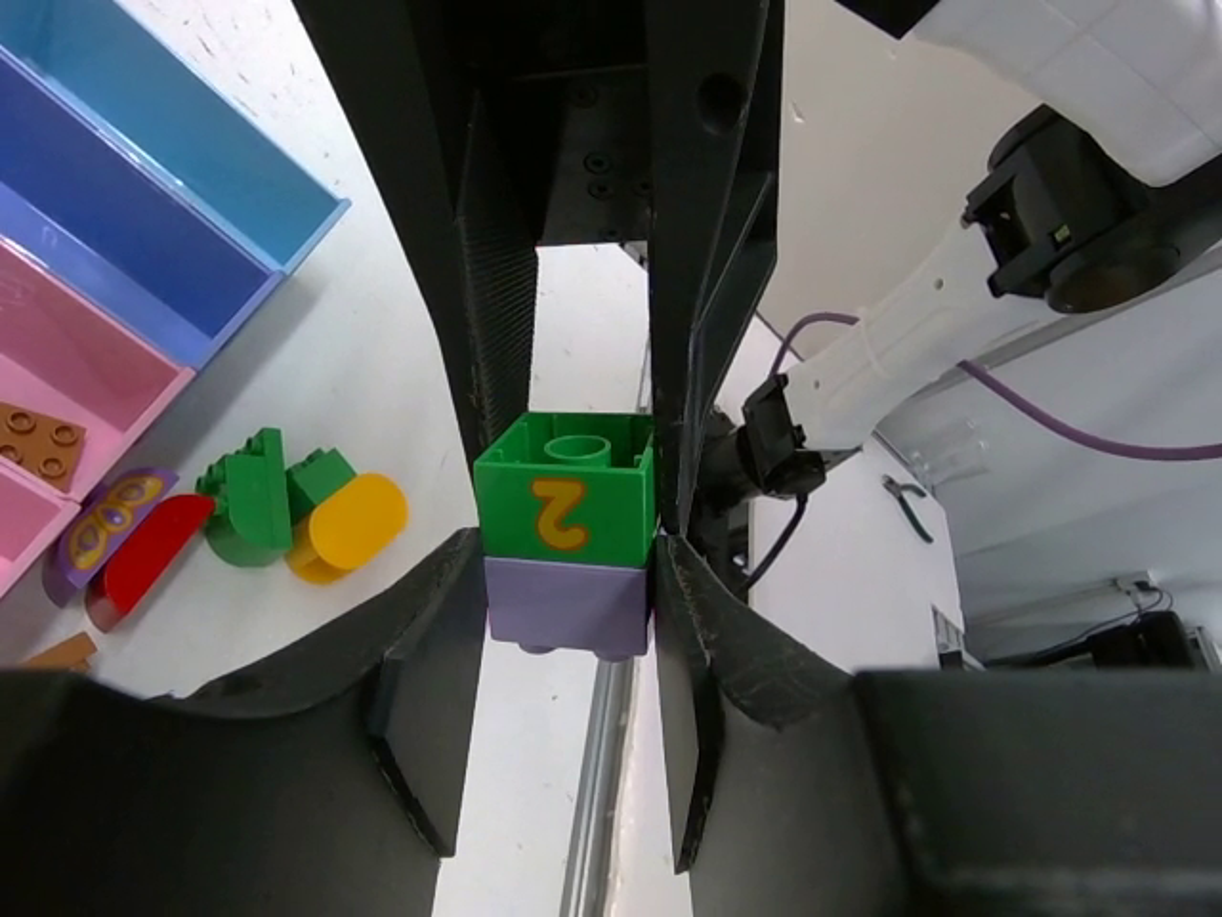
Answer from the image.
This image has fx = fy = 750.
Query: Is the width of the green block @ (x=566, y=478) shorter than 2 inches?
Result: yep
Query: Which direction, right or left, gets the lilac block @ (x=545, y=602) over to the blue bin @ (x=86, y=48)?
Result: left
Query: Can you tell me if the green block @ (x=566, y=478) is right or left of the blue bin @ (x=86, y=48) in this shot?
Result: right
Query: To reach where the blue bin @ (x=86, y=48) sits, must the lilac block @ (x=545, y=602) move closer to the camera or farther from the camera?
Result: farther
